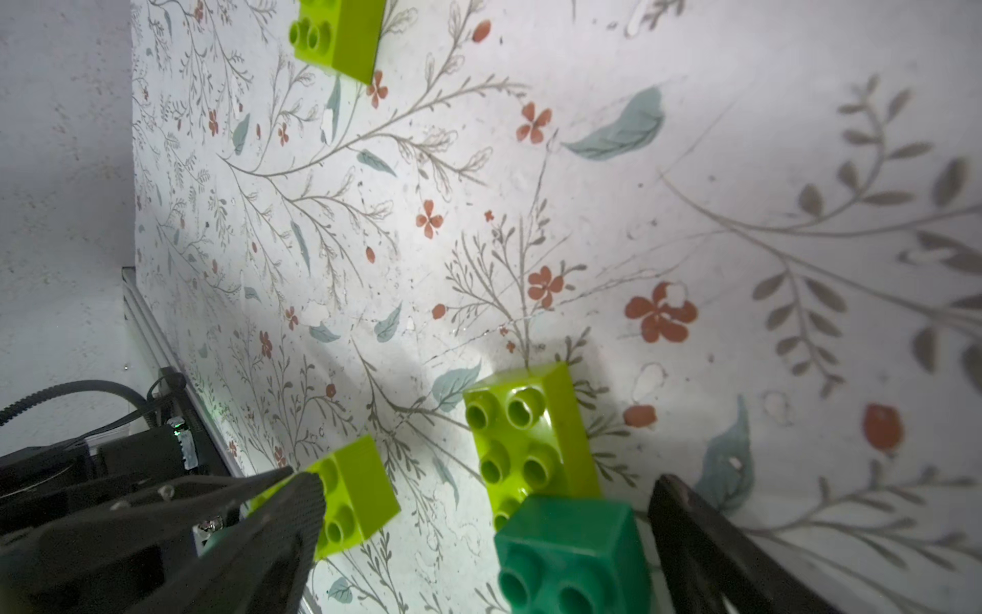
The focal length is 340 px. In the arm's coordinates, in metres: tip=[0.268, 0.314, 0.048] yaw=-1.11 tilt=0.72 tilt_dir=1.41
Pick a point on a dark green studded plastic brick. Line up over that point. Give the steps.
Dark green studded plastic brick: at (575, 553)
Where the gripper would land: (512, 475)
Error right in the picture ~ 0.026 m
Error up in the picture ~ -0.001 m
Picture right, in the arm's axes = (cos(yaw), sin(yaw)) = (cos(-1.11), sin(-1.11)) = (0.445, -0.896)
Picture up, in the arm's axes = (-sin(yaw), cos(yaw)) = (0.896, 0.445)
Move = error right * picture right + error up * picture up = 0.026 * (0.445, -0.896) + (-0.001) * (0.896, 0.445) = (0.011, -0.024) m
New position = tip + move = (0.268, 0.314) + (0.011, -0.024) = (0.279, 0.290) m
Distance to move = sqrt(0.011**2 + (-0.024)**2) = 0.026 m
Lined up before the move (within 0.02 m)? 0.026 >= 0.02, so no
